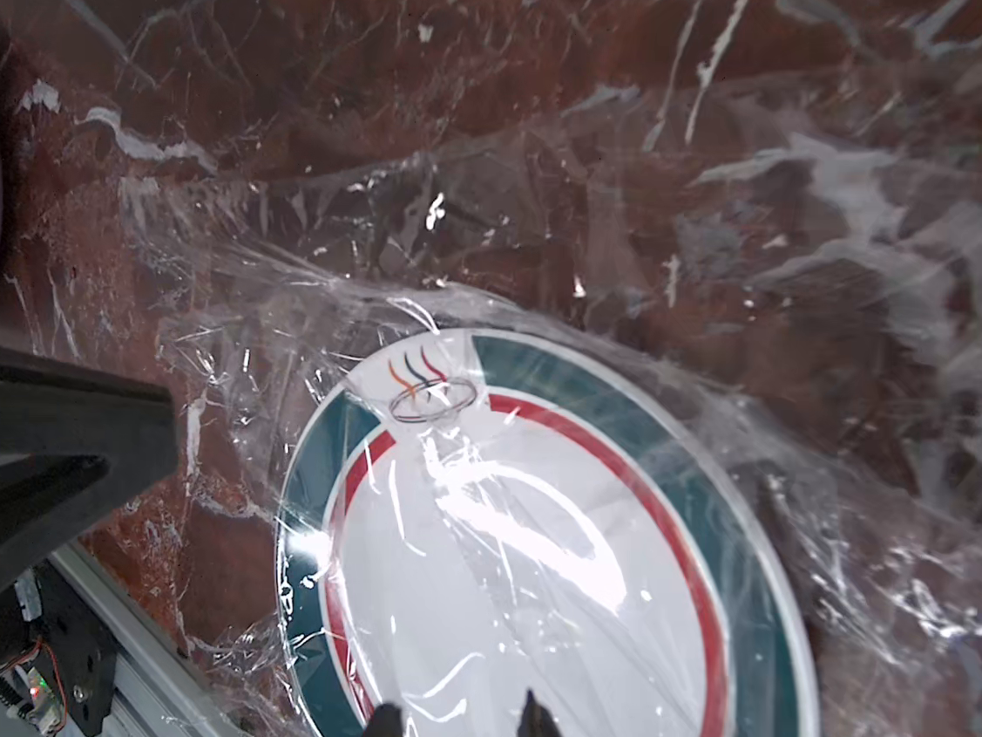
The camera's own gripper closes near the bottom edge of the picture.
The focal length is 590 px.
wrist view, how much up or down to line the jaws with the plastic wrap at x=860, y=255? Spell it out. Five centimetres up
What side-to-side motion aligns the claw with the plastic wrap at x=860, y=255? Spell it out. Nine centimetres right
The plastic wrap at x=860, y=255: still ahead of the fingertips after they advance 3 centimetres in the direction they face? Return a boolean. True
